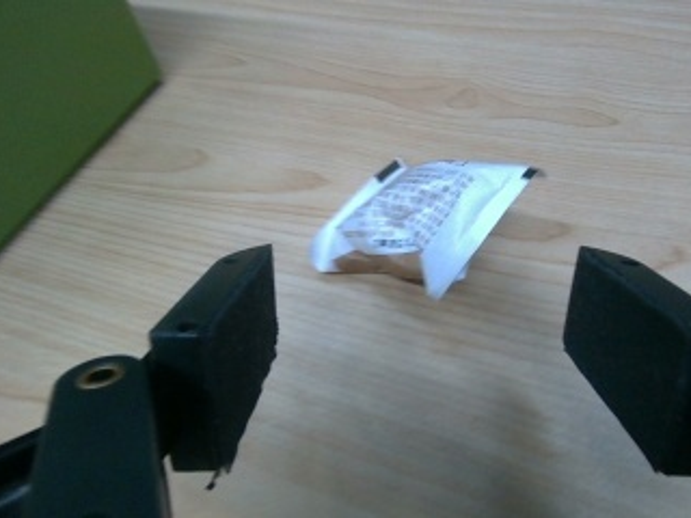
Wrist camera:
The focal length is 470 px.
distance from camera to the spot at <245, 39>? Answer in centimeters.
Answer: 23.6
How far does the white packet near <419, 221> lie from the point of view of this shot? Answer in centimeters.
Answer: 12.3
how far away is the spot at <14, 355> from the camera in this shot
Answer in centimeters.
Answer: 14.3
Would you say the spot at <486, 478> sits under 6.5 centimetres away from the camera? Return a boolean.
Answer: False
